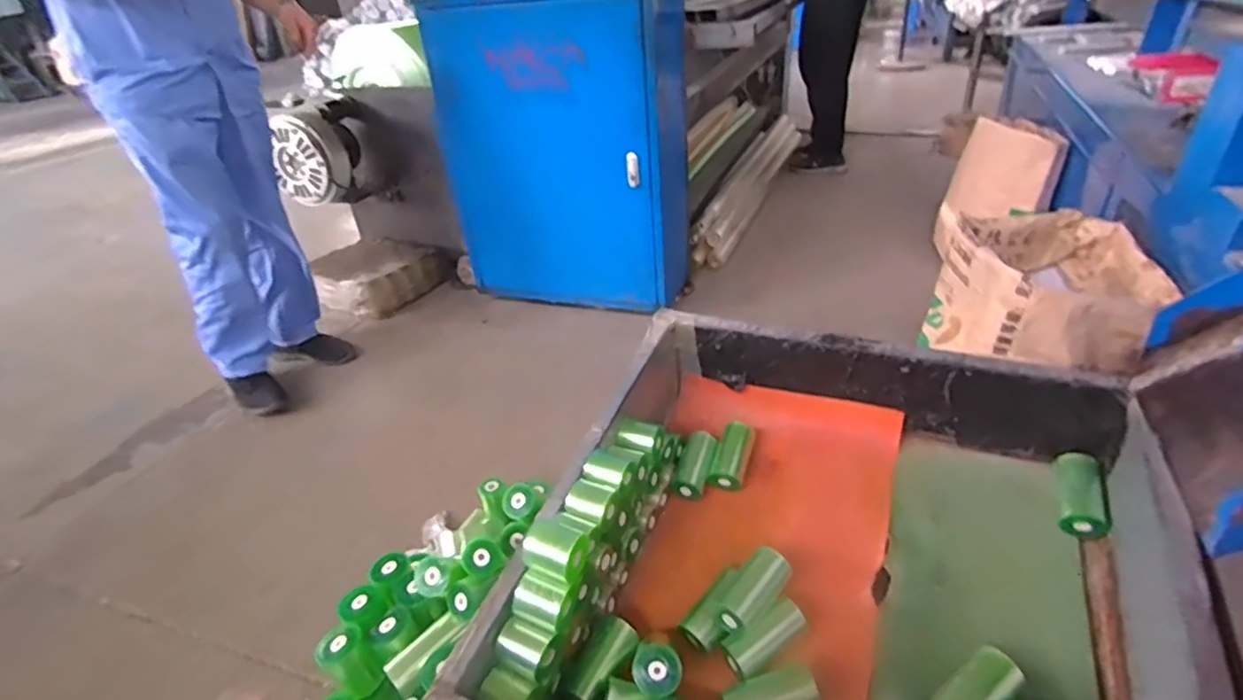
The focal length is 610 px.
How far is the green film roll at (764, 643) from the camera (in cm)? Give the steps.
Endpoints: (730, 664), (802, 613)
True size ≈ 12.7 cm
Size in the image = √((802 − 730)² + (664 − 613)²) = 88 px
Depth = focal length × true size ÷ size in the image = 610 × 12.7 ÷ 88 = 88.0 cm
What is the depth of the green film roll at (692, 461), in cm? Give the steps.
Endpoints: (705, 432), (684, 497)
True size ≈ 12.9 cm
Size in the image = √((705 − 684)² + (497 − 432)²) = 68 px
Depth = focal length × true size ÷ size in the image = 610 × 12.9 ÷ 68 = 115.7 cm
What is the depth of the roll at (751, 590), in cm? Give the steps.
Endpoints: (784, 557), (722, 627)
True size ≈ 13.6 cm
Size in the image = √((784 − 722)² + (627 − 557)²) = 94 px
Depth = focal length × true size ÷ size in the image = 610 × 13.6 ÷ 94 = 88.3 cm
